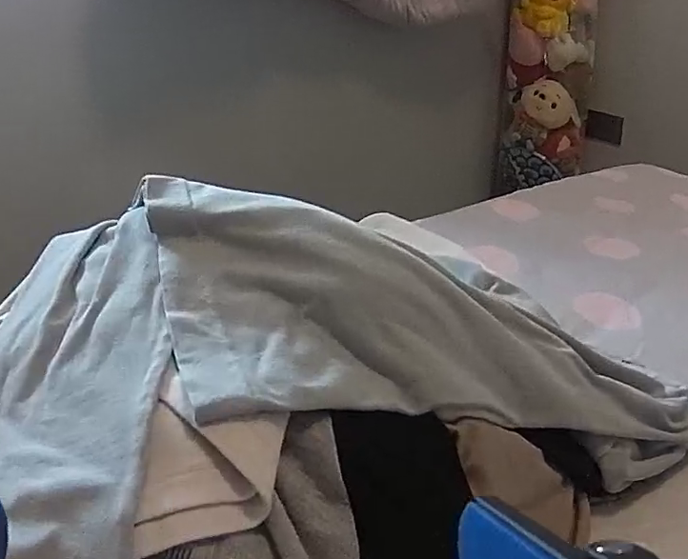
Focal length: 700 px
Depth reading at the pale blue garment at (x=250, y=309)?
=> approx. 34.2 centimeters
distance from pixel (x=598, y=488) to the pale blue garment at (x=250, y=309)?
=> approx. 22.1 centimeters
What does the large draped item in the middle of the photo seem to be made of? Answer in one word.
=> Fabric
Tell me how far into the scene pixel (x=388, y=10) sits, measured from the camera.
=> approx. 160.3 centimeters
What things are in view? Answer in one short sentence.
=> There is a heap of clothes, a bed with a spotted sheet, some plush toys, a wall, and a blue object at the bottom edge.
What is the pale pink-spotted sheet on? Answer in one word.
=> Bed
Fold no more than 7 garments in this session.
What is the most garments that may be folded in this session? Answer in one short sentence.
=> At most 7 garments may be folded.
